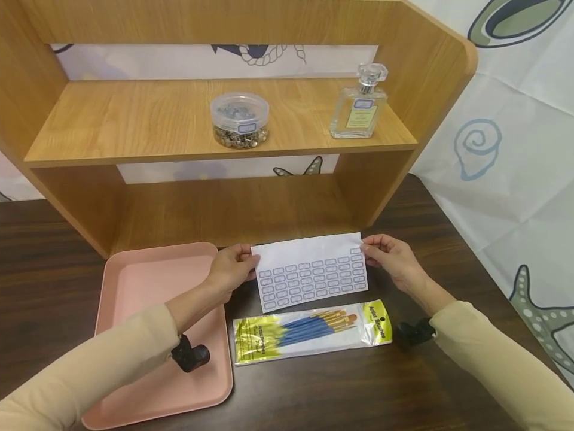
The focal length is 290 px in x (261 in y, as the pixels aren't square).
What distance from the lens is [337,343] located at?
1.498 ft

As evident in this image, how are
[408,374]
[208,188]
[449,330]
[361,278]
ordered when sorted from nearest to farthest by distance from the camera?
[449,330] → [408,374] → [361,278] → [208,188]

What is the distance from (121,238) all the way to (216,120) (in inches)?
13.75

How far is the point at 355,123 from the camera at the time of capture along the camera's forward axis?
14.26 inches

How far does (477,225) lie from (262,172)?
0.471 m

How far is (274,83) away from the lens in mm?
462

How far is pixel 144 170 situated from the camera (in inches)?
23.27

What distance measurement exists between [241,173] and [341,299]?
36.3 cm

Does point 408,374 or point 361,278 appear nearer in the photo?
point 408,374

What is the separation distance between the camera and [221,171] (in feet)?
2.072

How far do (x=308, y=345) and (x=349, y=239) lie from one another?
203 mm

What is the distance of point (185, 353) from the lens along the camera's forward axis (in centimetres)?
33.1

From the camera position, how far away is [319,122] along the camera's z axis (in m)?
0.401

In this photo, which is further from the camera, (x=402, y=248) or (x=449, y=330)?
(x=402, y=248)

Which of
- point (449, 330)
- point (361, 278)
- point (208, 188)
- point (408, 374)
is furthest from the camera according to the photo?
point (208, 188)

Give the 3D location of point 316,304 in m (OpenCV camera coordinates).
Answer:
(0.051, 0.171, 0.504)

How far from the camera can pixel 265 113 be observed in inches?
13.15

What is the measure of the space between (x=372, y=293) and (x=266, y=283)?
0.205 meters

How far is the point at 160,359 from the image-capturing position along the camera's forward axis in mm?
302

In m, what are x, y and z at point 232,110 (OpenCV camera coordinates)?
(-0.069, -0.147, 0.359)

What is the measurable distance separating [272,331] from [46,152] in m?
0.405

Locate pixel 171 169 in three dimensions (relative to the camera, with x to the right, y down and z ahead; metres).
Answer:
(-0.246, -0.109, 0.599)

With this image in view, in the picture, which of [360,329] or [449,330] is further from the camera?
[360,329]
